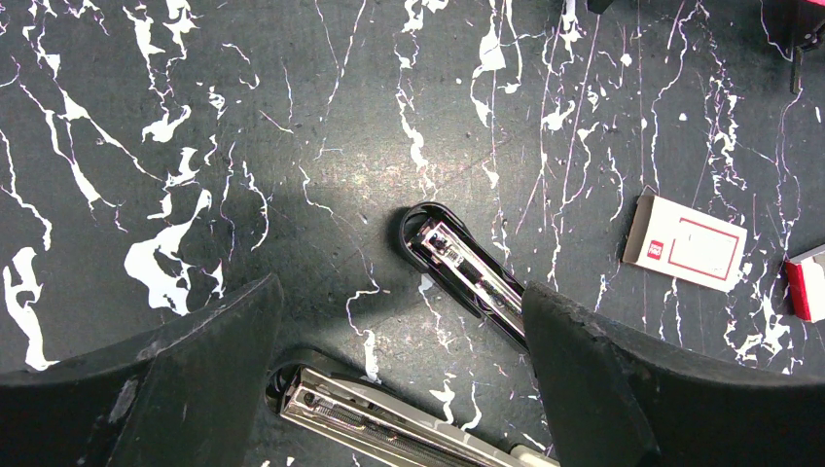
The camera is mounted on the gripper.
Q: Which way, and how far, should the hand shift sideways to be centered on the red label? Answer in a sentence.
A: The left/right displacement of the red label relative to the tool tip is 5.5 inches right.
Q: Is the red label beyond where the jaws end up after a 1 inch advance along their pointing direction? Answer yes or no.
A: Yes
